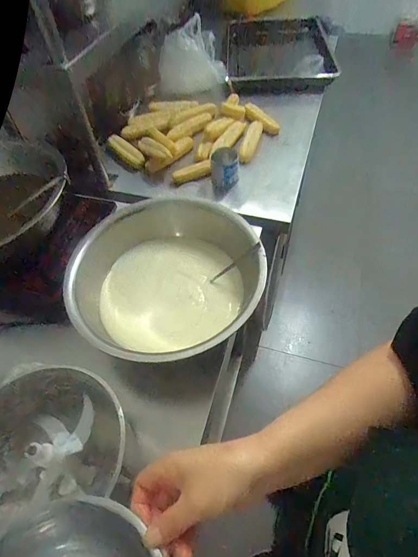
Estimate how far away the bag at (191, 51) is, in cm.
97.6
